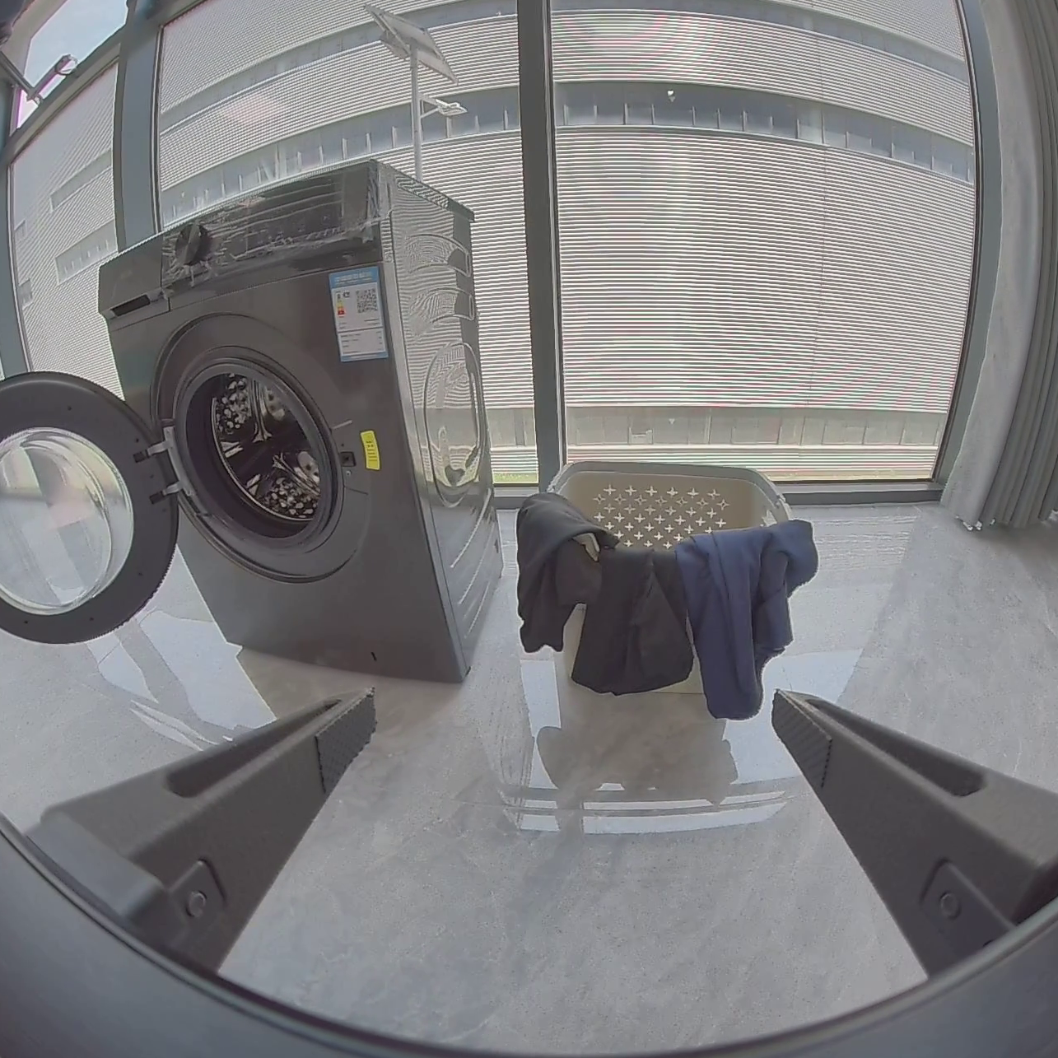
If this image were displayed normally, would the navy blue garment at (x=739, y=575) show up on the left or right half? Right
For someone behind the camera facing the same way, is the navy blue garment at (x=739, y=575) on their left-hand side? No
